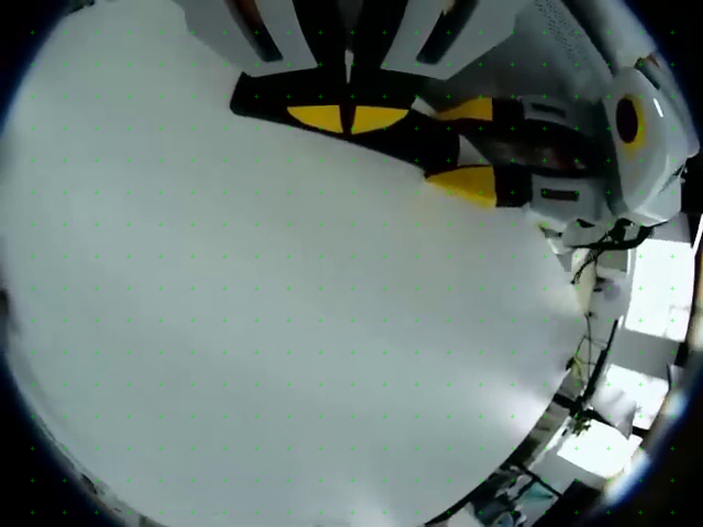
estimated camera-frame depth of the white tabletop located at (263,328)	13cm.
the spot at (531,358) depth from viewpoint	23cm.
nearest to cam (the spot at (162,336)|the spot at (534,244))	The spot at (162,336).
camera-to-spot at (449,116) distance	13cm.
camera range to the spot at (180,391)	11cm.
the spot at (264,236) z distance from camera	13cm.
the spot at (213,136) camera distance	11cm.
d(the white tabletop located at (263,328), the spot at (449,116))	19cm.
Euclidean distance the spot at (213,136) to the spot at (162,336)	13cm.
